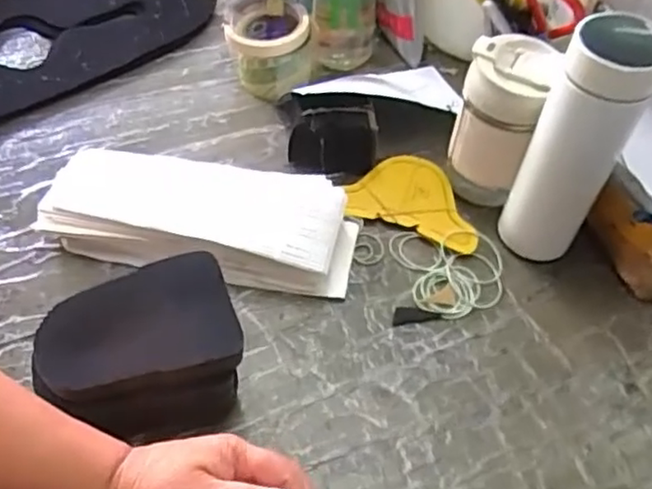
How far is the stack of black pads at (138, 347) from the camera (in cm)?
49.4
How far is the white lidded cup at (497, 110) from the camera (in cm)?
59.4
